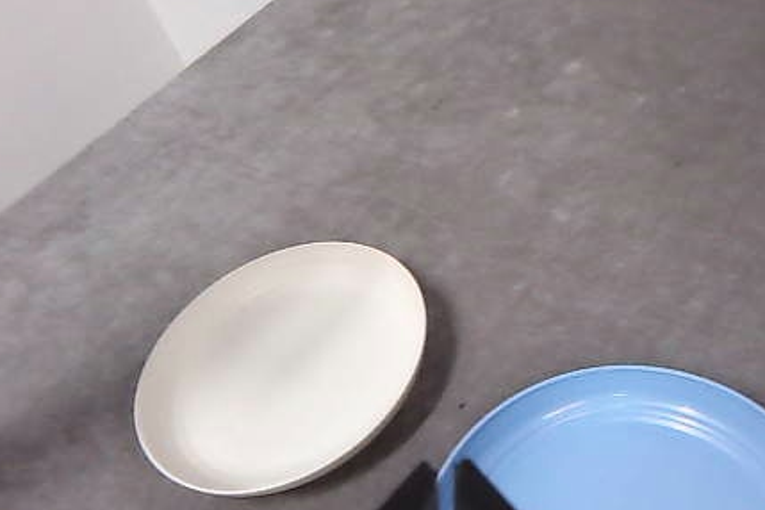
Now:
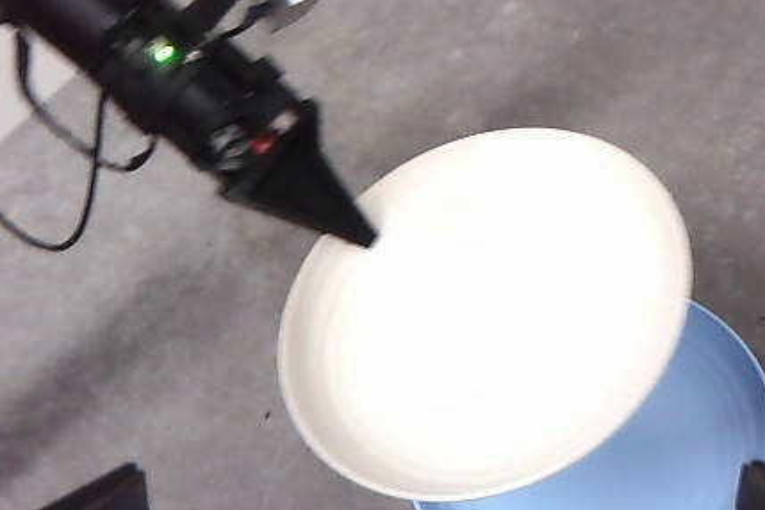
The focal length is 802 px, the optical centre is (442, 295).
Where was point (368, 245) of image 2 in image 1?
moved
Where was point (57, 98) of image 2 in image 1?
[110, 136]
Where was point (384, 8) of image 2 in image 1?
[441, 62]
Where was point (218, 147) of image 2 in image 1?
moved
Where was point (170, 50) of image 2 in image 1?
moved
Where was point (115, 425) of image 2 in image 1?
[117, 484]
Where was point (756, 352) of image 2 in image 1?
out of view
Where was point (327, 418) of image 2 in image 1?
moved
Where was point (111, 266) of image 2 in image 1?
[137, 312]
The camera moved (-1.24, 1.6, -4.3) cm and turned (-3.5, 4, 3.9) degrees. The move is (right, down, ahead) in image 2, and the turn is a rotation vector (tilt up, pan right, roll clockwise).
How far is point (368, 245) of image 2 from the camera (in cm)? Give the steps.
Same point in image 1: it moved, so can't triangulate
Estimated depth ~ 41.5 cm
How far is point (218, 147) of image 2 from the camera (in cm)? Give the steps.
Same point in image 1: it moved, so can't triangulate
Estimated depth ~ 35.9 cm
